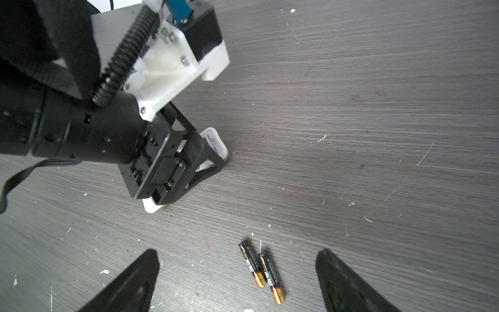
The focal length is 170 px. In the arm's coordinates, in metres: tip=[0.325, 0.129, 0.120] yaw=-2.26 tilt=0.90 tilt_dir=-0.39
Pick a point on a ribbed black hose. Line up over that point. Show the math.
Ribbed black hose: at (126, 53)
Going straight down, the gripper lands at: (272, 244)
Offset right in the picture ≈ -0.045 m
Offset up in the picture ≈ 0.100 m
Picture right, in the arm's axes = (cos(yaw), sin(yaw)) = (cos(-2.26), sin(-2.26)) = (-0.636, -0.772)
Picture up, in the arm's axes = (-sin(yaw), cos(yaw)) = (0.772, -0.636)
Move = offset right · picture right + offset up · picture up = -0.045 · (-0.636, -0.772) + 0.100 · (0.772, -0.636) = (0.106, -0.029) m
New position = tip + move = (0.325, 0.129) + (0.106, -0.029) = (0.431, 0.100) m
Length of the move = √(0.106² + (-0.029)²) = 0.110 m
Lined up before moving (within 0.02 m)? 0.110 ≥ 0.02, so no
